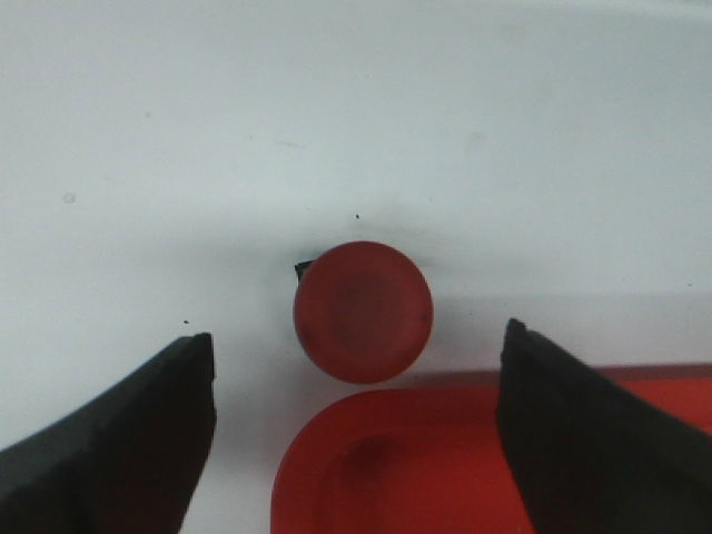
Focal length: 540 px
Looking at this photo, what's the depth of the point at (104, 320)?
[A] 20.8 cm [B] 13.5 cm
A
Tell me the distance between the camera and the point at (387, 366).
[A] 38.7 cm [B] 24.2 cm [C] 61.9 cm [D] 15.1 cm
D
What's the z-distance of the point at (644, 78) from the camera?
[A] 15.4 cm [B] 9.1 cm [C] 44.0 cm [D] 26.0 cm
D
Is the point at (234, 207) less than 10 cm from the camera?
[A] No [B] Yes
A
